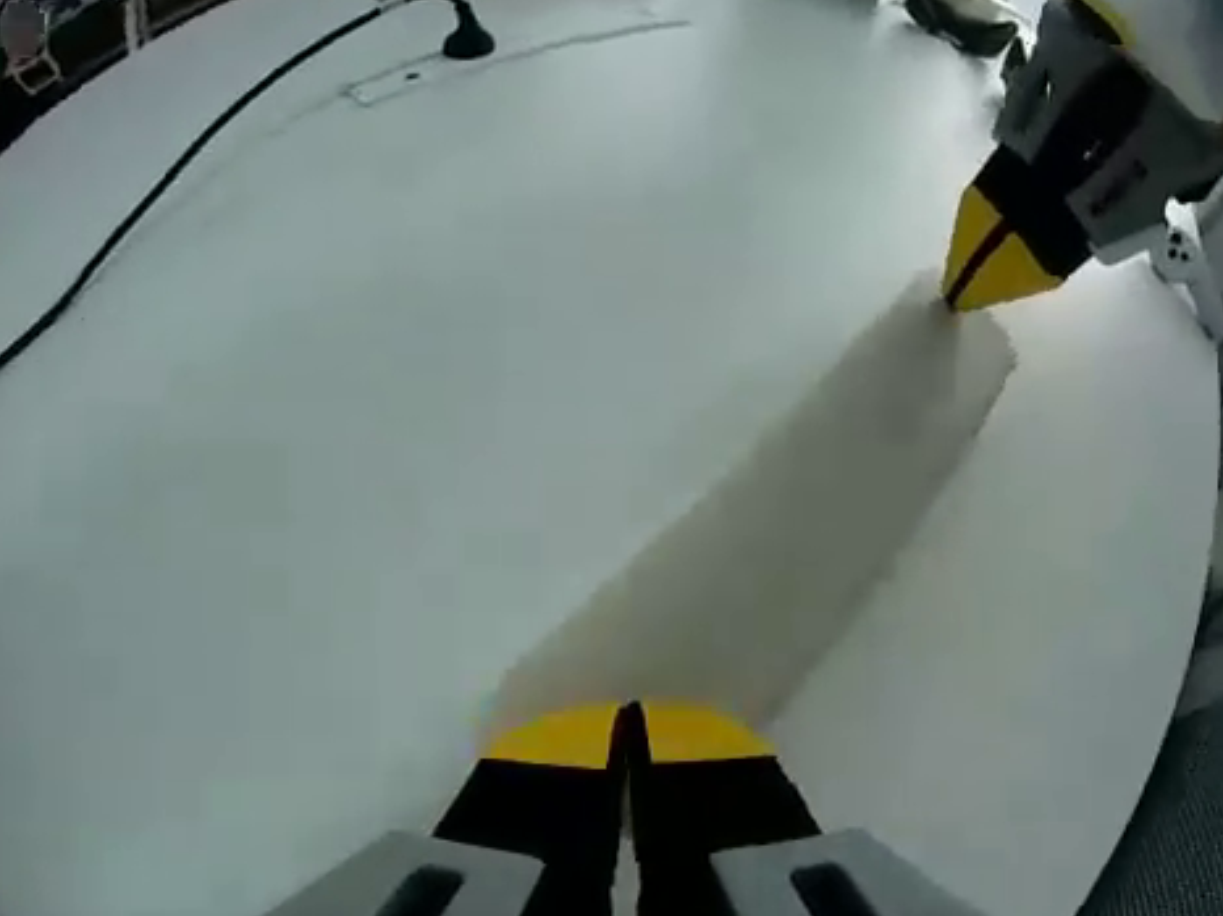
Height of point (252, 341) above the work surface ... 0 cm
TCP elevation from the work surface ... 3 cm
